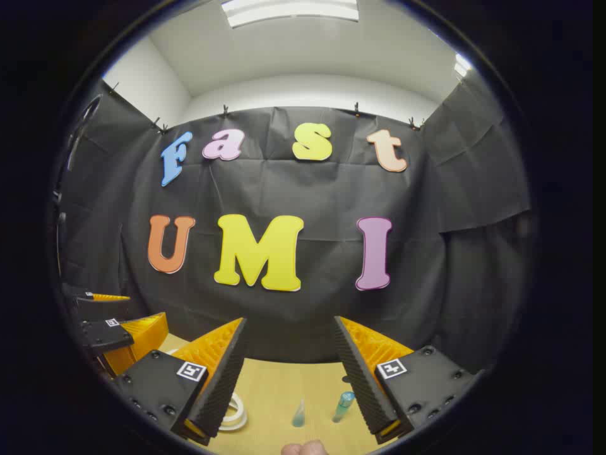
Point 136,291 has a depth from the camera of 86.4 cm.
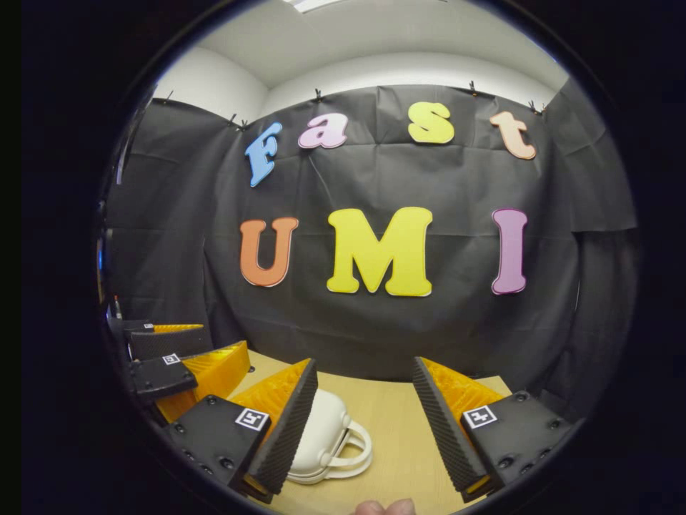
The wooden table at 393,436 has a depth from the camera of 43.7 cm.
